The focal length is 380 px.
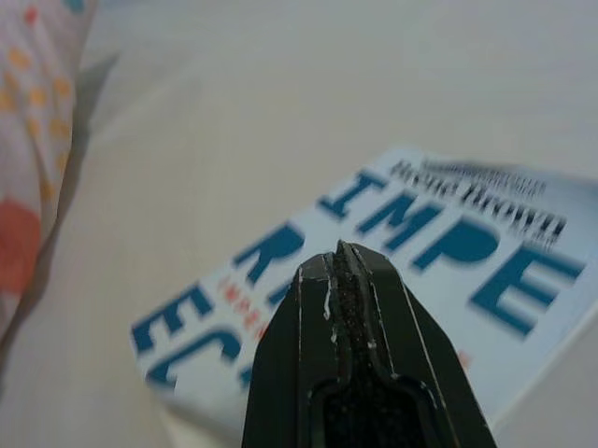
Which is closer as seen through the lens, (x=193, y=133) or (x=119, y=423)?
(x=119, y=423)

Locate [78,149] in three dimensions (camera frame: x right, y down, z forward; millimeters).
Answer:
(-201, -68, 340)

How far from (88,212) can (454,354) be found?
279 millimetres

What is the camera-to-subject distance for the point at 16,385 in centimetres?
19.2

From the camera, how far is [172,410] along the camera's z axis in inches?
6.03

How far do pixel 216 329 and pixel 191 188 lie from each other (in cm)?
12.8

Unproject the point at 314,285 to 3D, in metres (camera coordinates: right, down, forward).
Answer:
(0.002, 0.012, 0.078)

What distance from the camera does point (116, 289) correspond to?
0.718ft

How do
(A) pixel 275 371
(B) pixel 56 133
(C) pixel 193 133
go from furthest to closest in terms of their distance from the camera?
(C) pixel 193 133, (B) pixel 56 133, (A) pixel 275 371

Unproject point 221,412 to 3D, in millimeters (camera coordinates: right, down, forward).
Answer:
(-30, 69, 141)

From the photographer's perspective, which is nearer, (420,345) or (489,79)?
(420,345)

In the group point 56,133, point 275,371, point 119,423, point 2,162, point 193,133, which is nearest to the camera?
point 275,371

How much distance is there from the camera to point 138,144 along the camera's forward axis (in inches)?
12.84

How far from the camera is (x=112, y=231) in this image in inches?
10.01

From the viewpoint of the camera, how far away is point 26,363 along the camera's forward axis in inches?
7.84

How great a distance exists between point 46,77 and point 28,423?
0.23m

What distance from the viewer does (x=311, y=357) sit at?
0.06m

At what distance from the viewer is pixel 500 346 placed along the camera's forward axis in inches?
5.31

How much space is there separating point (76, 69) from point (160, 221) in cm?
19.4

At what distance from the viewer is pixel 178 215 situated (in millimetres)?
251

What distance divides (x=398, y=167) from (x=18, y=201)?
0.23 meters

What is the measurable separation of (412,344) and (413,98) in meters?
0.27

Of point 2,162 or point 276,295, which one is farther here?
point 2,162
